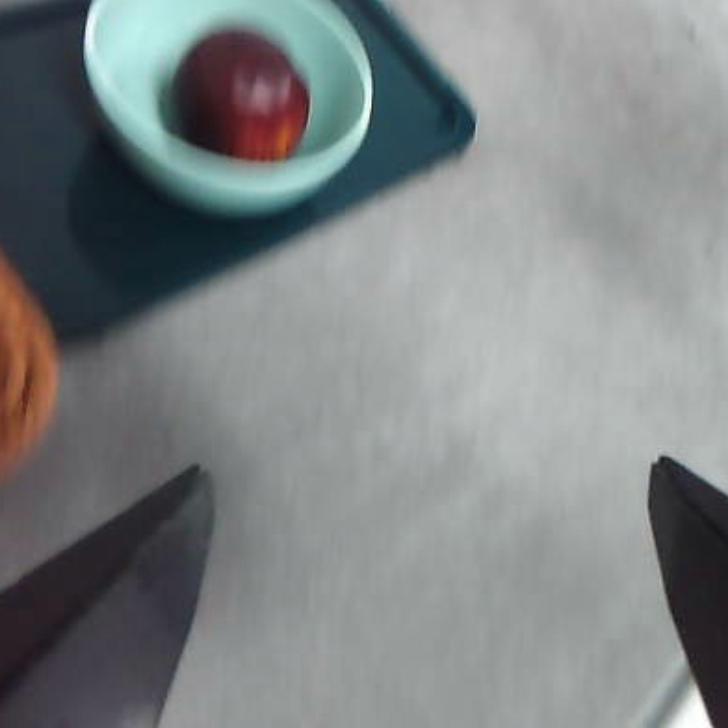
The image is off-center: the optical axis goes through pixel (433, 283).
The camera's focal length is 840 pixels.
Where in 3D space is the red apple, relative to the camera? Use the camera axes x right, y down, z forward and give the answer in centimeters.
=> (-8.1, -8.1, 35.5)
